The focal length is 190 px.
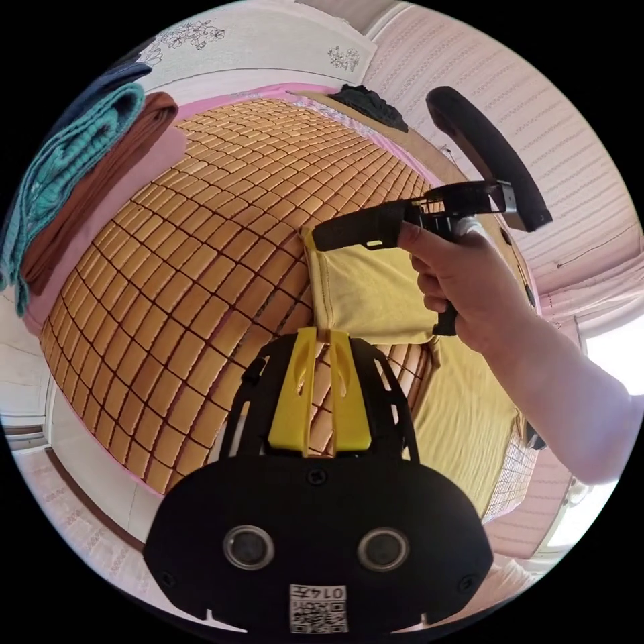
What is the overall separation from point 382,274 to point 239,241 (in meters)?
0.191

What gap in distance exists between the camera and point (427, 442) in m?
0.240

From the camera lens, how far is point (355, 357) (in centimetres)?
9.9

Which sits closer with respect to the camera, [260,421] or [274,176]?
[260,421]

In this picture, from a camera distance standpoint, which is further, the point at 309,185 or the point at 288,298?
the point at 309,185

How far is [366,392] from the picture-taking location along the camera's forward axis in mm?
80

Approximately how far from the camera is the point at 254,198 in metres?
0.226

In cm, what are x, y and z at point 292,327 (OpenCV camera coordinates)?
(-3.4, -0.1, 20.0)

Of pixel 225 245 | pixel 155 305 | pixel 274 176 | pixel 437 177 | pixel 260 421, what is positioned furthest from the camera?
pixel 437 177

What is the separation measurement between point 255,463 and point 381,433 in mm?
46

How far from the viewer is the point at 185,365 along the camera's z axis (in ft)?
0.488

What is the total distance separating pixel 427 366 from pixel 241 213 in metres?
0.351

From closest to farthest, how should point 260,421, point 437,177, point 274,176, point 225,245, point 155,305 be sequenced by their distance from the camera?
point 260,421 → point 155,305 → point 225,245 → point 274,176 → point 437,177

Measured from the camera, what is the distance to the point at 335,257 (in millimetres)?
227

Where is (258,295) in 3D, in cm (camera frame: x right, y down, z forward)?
(-7.2, -3.5, 19.6)

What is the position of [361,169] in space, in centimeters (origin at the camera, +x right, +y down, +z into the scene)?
(8.9, -38.0, 35.4)

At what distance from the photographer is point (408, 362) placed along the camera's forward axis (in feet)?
0.845

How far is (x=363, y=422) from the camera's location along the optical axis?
0.221ft

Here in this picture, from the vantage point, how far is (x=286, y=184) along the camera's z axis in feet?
0.838

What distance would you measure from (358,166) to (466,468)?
0.735 metres

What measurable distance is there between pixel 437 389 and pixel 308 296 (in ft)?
0.818

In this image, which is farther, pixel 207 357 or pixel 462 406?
pixel 462 406

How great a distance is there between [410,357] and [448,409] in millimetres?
133
